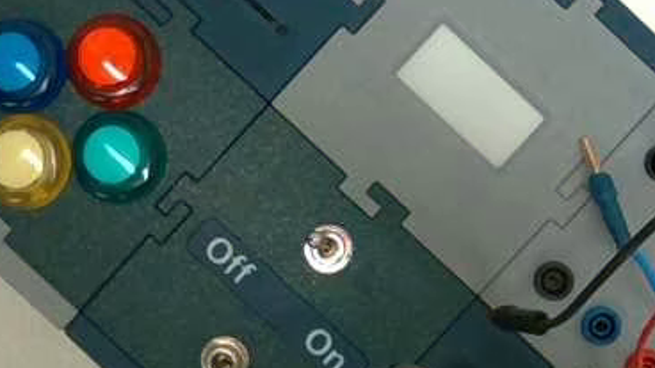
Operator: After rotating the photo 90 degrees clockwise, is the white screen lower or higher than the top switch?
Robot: lower
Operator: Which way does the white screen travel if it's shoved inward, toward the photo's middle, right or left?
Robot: left
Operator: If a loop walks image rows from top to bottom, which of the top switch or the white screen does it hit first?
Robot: the white screen
